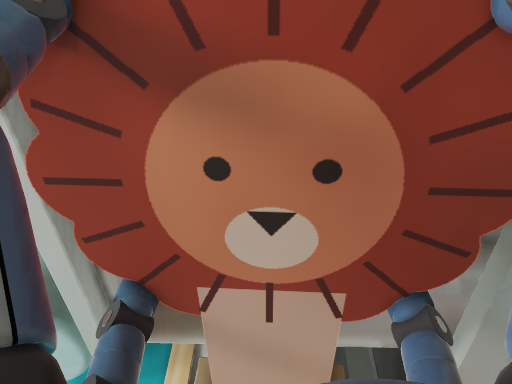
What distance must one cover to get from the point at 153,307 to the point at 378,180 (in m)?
0.126

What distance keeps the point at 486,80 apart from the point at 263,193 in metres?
0.085

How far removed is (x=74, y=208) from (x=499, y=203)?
0.171m

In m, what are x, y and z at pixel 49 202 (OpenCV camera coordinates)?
(-0.087, 0.004, 0.169)

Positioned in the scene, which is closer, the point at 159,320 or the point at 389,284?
the point at 389,284

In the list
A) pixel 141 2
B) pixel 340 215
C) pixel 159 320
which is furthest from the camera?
pixel 159 320

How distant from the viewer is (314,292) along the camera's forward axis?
193 millimetres

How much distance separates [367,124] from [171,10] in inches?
2.87

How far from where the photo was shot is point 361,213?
16.1cm

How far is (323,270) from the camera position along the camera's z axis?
183mm

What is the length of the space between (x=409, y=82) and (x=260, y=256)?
0.095m

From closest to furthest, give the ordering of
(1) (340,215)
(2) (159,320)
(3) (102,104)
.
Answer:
(3) (102,104), (1) (340,215), (2) (159,320)

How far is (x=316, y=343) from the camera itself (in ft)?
0.716

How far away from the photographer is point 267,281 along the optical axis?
0.190 meters

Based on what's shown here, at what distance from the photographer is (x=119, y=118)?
0.142 meters

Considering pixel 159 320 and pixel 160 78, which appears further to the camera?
pixel 159 320

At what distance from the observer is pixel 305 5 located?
11.6 cm

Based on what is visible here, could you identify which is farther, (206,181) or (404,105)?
(206,181)

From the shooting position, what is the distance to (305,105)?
135 millimetres

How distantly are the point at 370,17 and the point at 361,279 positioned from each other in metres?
0.115

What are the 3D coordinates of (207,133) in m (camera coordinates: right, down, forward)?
(-0.017, -0.021, 0.144)

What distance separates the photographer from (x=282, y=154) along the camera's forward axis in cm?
14.7

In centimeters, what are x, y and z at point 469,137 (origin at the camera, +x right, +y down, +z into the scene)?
(7.4, -1.9, 13.8)
